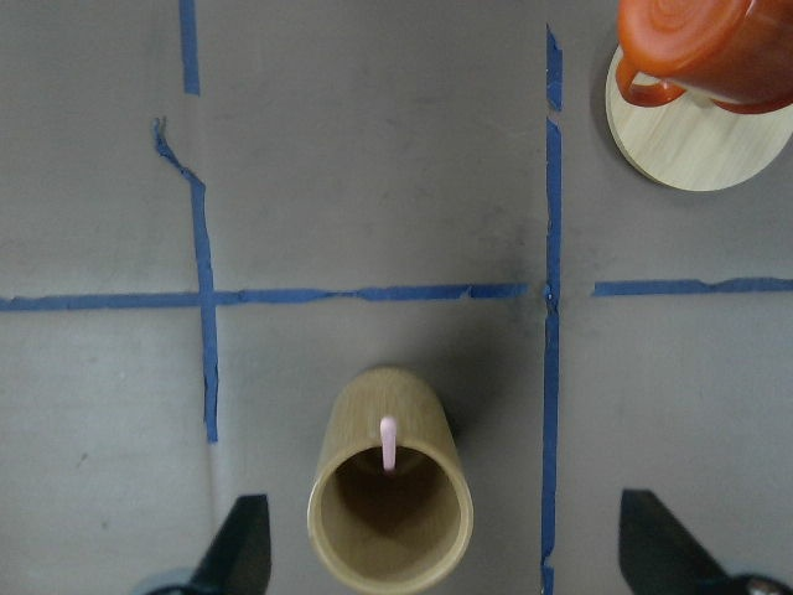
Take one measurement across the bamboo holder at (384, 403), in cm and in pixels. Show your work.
Real size: about 7.3 cm
Edge pixels: (314, 480), (465, 480)
Size in pixels = 465 - 314 = 151 px
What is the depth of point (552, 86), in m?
0.373
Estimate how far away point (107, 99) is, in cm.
37.0
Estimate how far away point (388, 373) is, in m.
0.381
